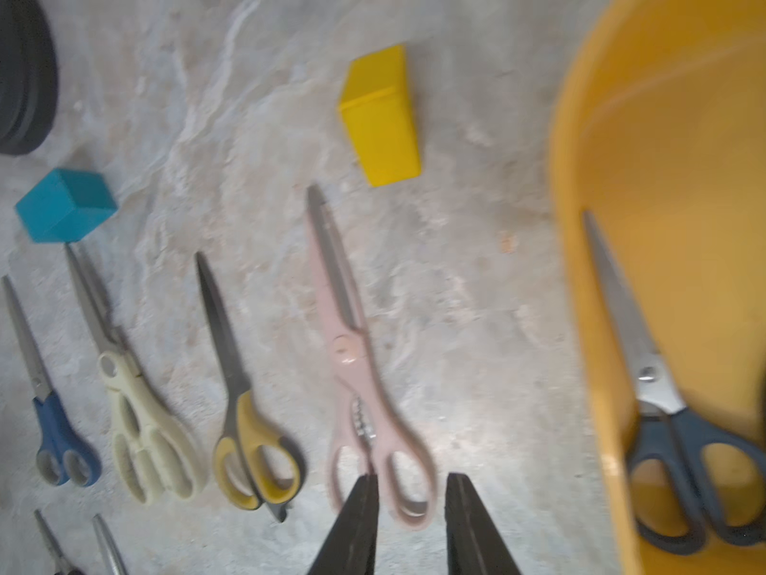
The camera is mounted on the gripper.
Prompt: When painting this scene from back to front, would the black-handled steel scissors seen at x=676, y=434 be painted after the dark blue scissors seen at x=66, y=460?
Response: yes

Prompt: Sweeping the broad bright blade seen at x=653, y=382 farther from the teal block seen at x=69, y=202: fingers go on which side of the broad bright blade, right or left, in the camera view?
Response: left

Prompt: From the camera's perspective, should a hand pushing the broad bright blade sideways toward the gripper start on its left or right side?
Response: right

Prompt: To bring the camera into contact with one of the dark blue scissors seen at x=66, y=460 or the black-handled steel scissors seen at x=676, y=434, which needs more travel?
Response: the dark blue scissors

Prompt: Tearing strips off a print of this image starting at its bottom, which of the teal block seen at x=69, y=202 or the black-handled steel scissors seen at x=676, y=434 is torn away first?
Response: the black-handled steel scissors

